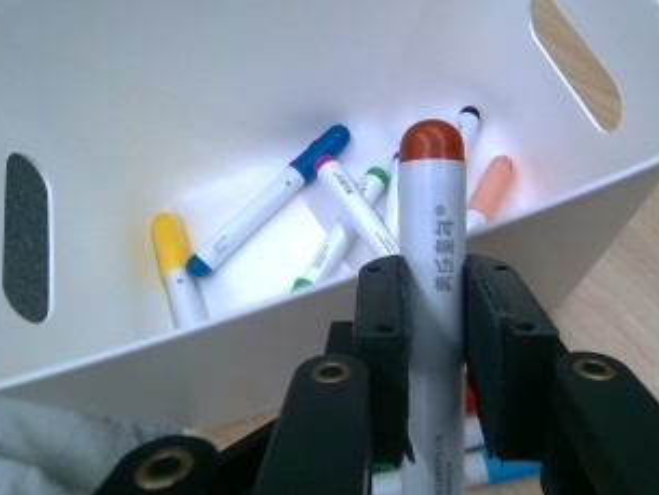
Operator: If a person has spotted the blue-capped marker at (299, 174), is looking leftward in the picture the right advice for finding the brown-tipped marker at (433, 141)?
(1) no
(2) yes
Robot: 1
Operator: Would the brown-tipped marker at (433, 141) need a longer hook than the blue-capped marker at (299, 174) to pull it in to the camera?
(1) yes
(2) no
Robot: 2
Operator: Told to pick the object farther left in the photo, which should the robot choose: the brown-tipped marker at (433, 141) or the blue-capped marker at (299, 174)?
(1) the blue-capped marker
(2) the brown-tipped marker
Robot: 1
